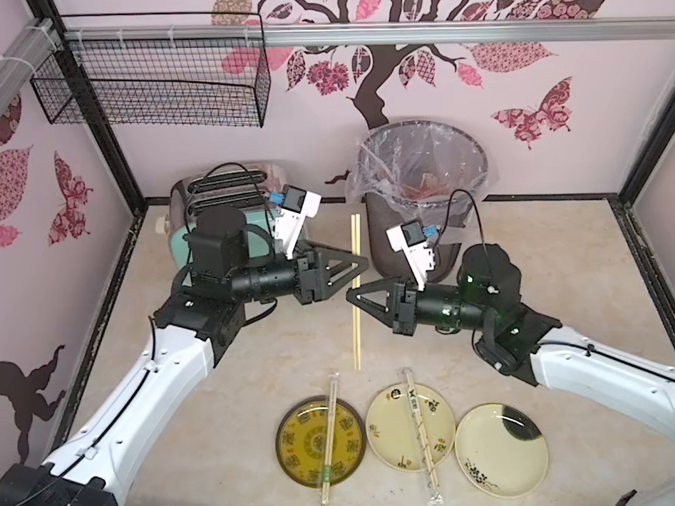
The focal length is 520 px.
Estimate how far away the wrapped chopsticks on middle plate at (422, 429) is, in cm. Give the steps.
Opposite edges: (407, 370), (438, 488)
Actual size ≈ 19.9 cm
Size in pixels = √((438 - 407)² + (488 - 370)²) = 122 px
Depth = focal length × actual size / size in pixels = 520 × 19.9 / 122 = 84.8 cm
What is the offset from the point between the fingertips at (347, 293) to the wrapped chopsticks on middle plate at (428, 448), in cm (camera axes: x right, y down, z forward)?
12.8, 26.4, 12.1
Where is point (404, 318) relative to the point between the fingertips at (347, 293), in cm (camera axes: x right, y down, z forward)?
7.5, 2.7, -6.1
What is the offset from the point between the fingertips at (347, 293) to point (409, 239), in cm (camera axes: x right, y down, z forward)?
8.3, -7.5, -4.7
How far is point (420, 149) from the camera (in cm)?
103.5
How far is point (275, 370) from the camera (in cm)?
96.2
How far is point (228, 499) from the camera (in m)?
0.82
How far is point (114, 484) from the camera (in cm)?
42.8
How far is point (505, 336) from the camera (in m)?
0.64
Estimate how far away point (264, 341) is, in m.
1.00
